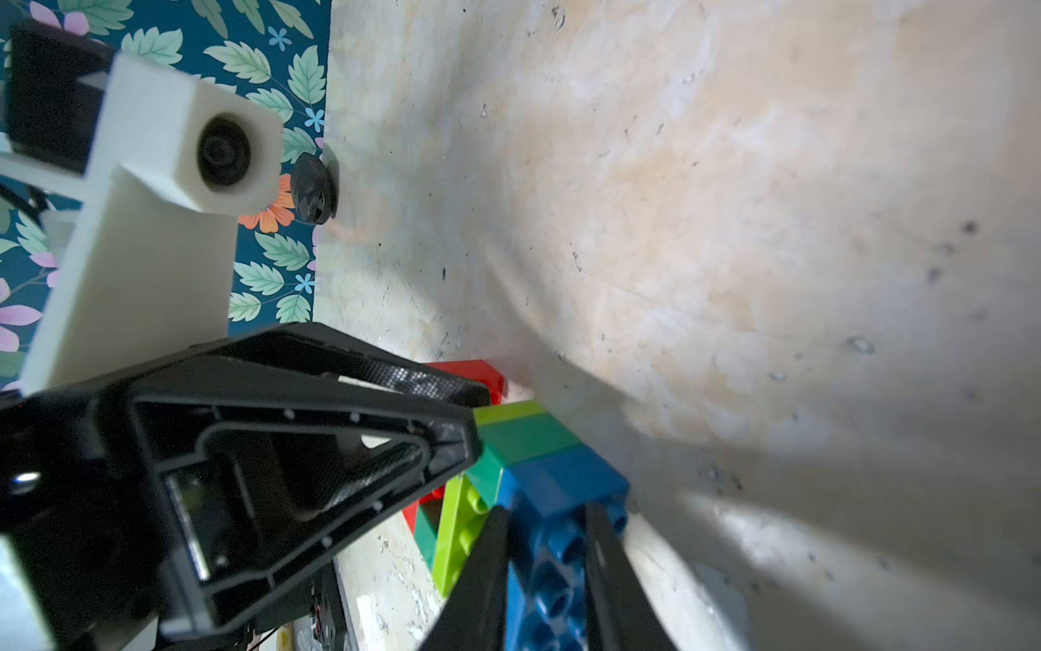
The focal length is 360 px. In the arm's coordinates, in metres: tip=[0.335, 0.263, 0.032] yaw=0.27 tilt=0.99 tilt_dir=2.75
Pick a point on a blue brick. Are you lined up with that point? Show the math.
Blue brick: pixel (563, 479)
Where the gripper would land if lowered vertically: (539, 525)
Offset right in the picture ≈ 0.004 m
Offset up in the picture ≈ 0.011 m
Picture right, in the arm's axes = (cos(yaw), sin(yaw)) = (cos(0.27), sin(0.27)) = (0.964, 0.267)
Picture up, in the arm's axes = (-sin(yaw), cos(yaw)) = (-0.267, 0.964)
Move = offset right × picture right + offset up × picture up = 0.004 × (0.964, 0.267) + 0.011 × (-0.267, 0.964) = (0.001, 0.012) m
Goal = tip + move = (0.335, 0.263) + (0.001, 0.012) = (0.336, 0.275) m
Distance to move = √(0.001² + 0.012²) = 0.012 m
Lined up (within 0.02 m)? 0.012 < 0.02, so yes
